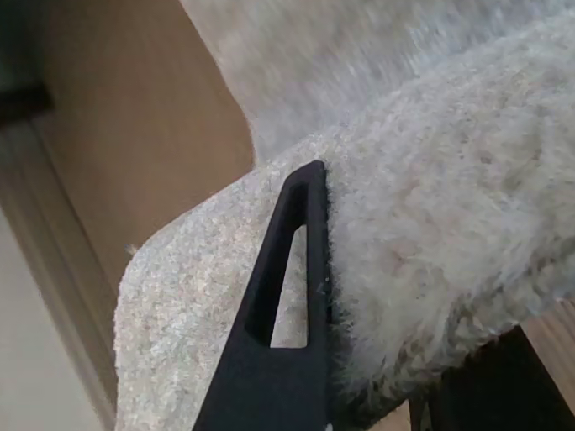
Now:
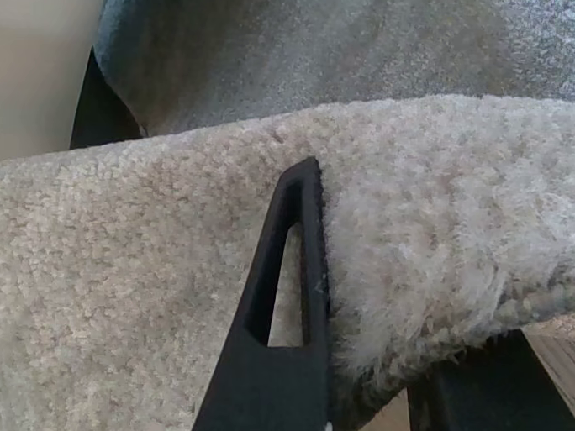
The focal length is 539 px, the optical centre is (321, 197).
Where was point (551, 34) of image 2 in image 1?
out of view
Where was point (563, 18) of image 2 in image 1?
out of view
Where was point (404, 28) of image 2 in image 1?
out of view
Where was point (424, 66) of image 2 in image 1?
out of view
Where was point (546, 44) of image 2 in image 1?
out of view
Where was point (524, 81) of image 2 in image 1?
out of view
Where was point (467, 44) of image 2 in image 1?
out of view
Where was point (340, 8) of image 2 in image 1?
out of view
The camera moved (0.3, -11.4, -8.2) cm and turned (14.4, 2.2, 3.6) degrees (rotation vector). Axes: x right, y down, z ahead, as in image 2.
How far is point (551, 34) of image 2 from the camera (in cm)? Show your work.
Match in image 1: out of view, so can't triangulate
Estimated depth ≈ 28.9 cm
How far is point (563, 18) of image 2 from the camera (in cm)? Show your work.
Match in image 1: out of view, so can't triangulate
Estimated depth ≈ 28.4 cm
